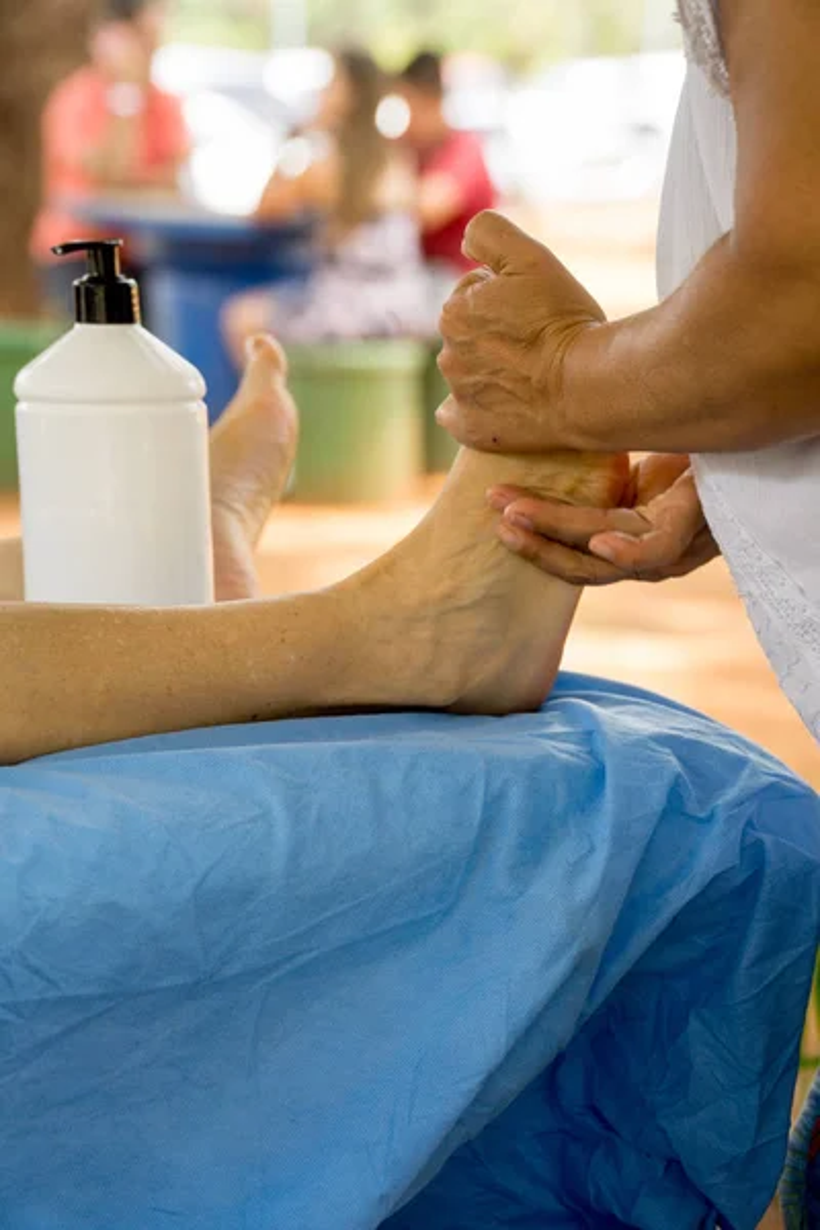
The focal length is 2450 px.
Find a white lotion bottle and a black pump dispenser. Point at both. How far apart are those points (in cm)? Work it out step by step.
White lotion bottle: at (113, 458), depth ~ 168.7 cm
Black pump dispenser: at (103, 285), depth ~ 171.5 cm
Difference in the image plane ~ 12.3 cm
Depth difference = 171.5 - 168.7 = 2.8 cm
Total distance = sqrt(difference in the image plane**2 + depth difference**2) = sqrt(12.3**2 + 2.8**2) = 12.6 cm
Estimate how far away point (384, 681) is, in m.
1.704
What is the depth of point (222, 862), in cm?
144.9
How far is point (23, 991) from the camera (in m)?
1.413
